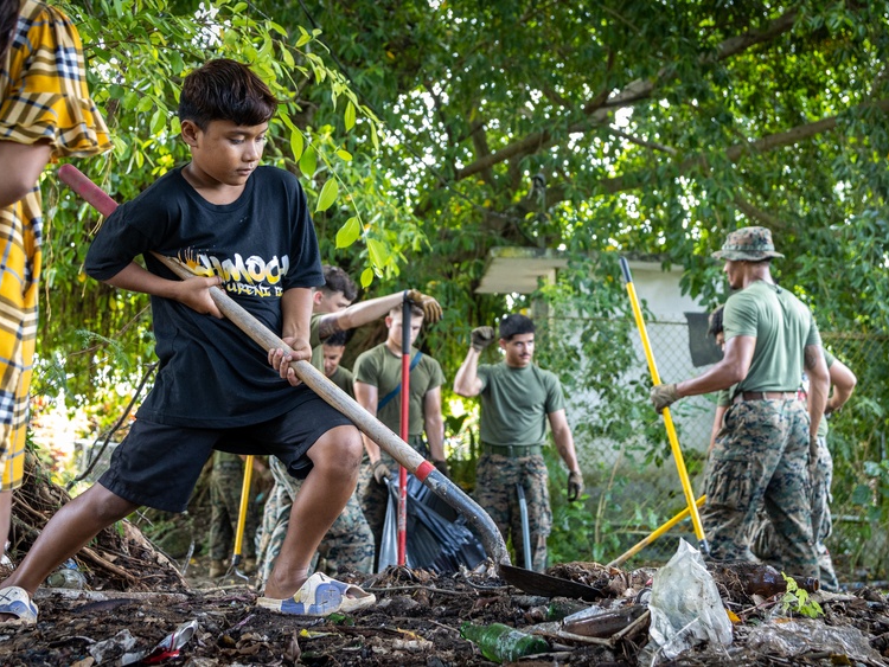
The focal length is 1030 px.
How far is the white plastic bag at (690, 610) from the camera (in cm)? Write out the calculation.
Endpoints: (683, 538), (683, 652)
Real size ≈ 30.4 cm
Size in the image = 652 − 538 = 114 px
Distance from the camera = focal length × real size / size in the image = 1030 × 30.4 / 114 = 274.7 cm
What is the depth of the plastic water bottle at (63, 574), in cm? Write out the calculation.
Endpoints: (45, 581), (87, 581)
Real size ≈ 15.6 cm
Size in the image = 87 − 45 = 42 px
Distance from the camera = focal length × real size / size in the image = 1030 × 15.6 / 42 = 382.6 cm
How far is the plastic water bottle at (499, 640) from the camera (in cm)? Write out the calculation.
Endpoints: (462, 623), (546, 652)
Real size ≈ 23.5 cm
Size in the image = √((546 − 462)² + (652 − 623)²) = 89 px
Distance from the camera = focal length × real size / size in the image = 1030 × 23.5 / 89 = 272.0 cm
